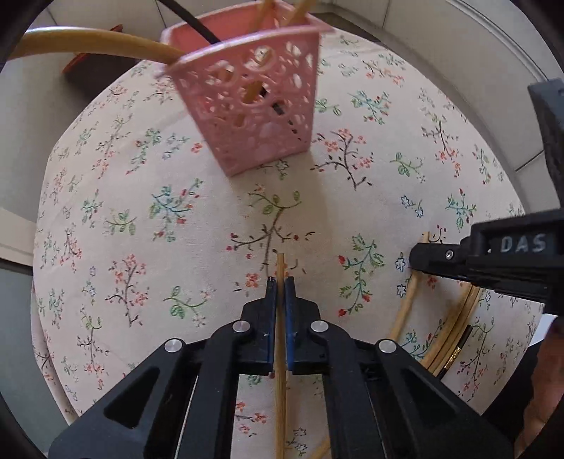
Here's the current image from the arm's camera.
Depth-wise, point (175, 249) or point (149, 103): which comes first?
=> Point (175, 249).
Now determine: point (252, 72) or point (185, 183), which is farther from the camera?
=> Point (185, 183).
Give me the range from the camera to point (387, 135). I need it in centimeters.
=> ~16.2 cm.
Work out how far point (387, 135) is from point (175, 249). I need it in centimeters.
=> ~19.5 cm.
